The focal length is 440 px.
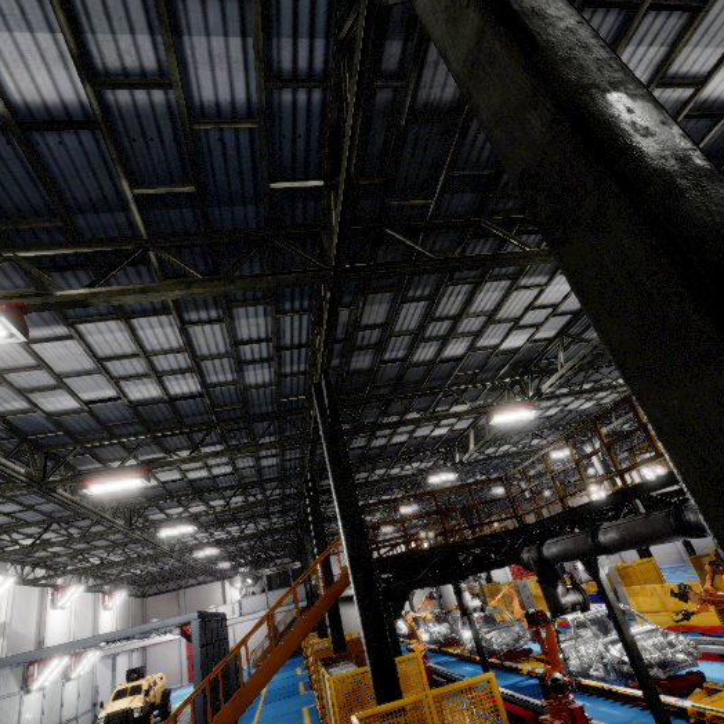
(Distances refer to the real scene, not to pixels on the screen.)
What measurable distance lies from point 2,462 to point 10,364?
119 inches

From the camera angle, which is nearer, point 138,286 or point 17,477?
point 138,286

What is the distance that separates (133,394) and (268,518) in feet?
63.5

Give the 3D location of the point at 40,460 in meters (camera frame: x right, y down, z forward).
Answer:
(-8.97, 2.76, 12.06)

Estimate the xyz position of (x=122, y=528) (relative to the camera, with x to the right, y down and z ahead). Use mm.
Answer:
(-9704, 6746, 17520)

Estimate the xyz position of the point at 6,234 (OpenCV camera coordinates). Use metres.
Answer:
(-5.14, -1.84, 6.28)

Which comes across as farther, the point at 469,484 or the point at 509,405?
the point at 509,405

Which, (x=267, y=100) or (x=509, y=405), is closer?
(x=267, y=100)

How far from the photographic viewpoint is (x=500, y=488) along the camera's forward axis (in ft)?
96.1

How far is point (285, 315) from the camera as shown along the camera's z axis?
31.0ft

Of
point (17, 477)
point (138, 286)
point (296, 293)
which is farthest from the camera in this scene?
point (17, 477)

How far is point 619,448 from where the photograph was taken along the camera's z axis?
31.8 metres

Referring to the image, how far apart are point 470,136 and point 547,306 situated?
6417mm

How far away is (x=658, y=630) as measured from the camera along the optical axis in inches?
435

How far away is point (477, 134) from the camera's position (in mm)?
6761

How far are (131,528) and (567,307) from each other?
1860 cm

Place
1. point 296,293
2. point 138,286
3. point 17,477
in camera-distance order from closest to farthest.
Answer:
point 138,286 < point 296,293 < point 17,477

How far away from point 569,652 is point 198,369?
13.1m

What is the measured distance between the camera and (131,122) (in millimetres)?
5392

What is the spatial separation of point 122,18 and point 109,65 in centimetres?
52

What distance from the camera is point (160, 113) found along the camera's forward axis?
212 inches

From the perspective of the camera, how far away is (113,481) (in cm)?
1184

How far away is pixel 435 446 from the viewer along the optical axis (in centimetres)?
2182
